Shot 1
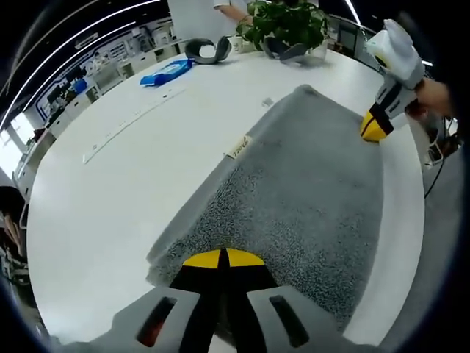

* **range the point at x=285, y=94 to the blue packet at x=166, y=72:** 36.4 centimetres
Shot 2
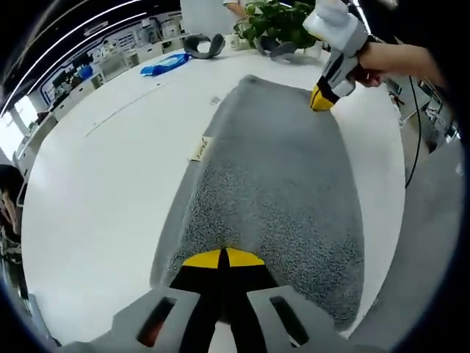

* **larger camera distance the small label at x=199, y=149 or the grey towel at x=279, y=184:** the small label
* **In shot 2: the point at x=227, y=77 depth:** 32.0 centimetres
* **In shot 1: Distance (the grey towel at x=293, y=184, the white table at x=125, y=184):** 20.4 centimetres
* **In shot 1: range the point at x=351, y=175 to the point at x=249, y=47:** 65.6 centimetres
